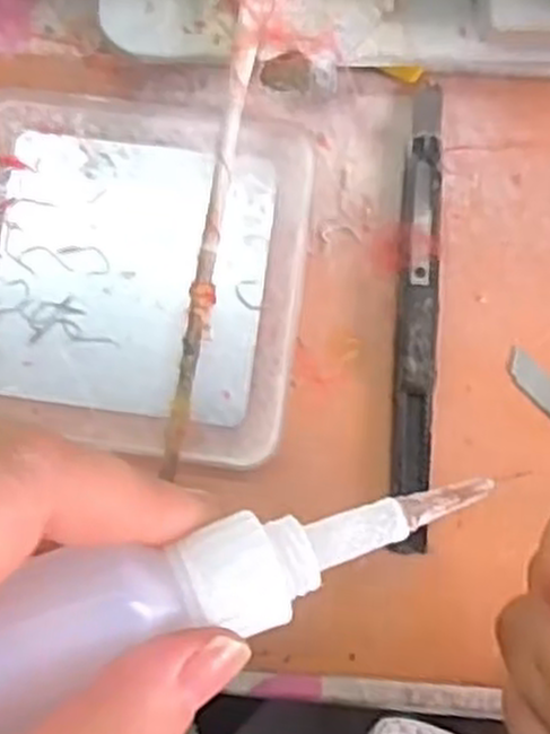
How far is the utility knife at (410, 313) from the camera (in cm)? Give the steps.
Edge pixels: (428, 85), (407, 491)
True size across the line of sight ≈ 12.4 cm
Size in the image = √((428 - 407)² + (491 - 85)²) = 407 px
Focal length ≈ 890 px
Depth = focal length · true size / size in the image = 890 · 12.4 / 407 = 27.1 cm
